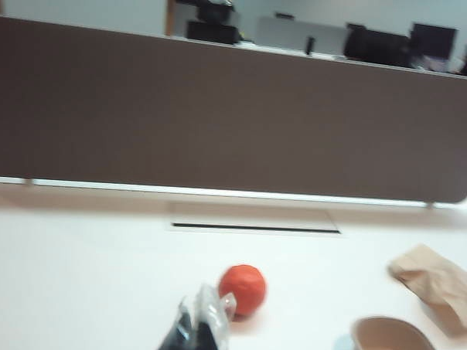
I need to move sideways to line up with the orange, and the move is 3.3 cm right.
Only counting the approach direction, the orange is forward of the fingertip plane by 31.0 cm.
